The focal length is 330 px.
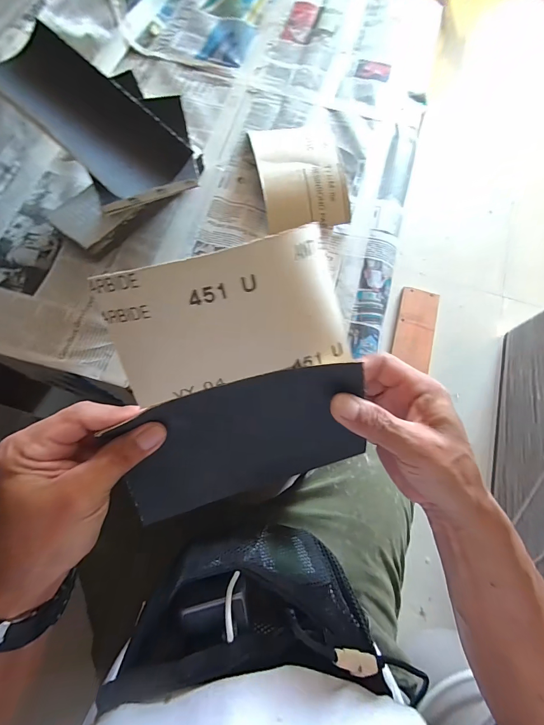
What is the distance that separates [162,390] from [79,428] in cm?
5.8

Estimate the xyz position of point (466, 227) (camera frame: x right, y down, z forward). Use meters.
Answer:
(0.604, -0.420, 1.035)

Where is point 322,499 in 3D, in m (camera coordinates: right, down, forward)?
(0.075, 0.205, 0.498)

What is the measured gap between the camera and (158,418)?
0.245m

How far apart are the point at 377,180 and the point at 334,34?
302mm

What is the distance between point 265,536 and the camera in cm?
35.1

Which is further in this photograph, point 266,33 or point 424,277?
point 424,277

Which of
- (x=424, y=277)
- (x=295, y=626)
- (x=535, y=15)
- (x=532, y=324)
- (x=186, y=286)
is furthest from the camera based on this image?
(x=535, y=15)

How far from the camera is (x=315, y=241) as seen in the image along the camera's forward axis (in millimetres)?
223

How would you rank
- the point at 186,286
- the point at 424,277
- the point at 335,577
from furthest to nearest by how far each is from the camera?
the point at 424,277
the point at 335,577
the point at 186,286

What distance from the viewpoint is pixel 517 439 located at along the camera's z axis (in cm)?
75.5

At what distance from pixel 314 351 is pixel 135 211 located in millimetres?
300

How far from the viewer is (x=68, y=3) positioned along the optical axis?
16.10 inches

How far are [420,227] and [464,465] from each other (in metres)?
1.007

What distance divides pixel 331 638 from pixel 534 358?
2.577ft

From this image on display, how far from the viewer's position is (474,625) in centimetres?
27.3

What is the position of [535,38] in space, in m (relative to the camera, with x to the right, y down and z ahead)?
(1.094, -1.342, 1.381)

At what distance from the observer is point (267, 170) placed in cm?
40.6

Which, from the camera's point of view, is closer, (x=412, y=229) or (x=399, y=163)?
(x=399, y=163)

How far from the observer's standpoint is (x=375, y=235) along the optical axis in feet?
1.356

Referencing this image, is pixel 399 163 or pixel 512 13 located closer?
pixel 399 163

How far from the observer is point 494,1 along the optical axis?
4.666ft

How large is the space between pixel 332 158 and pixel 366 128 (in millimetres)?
120
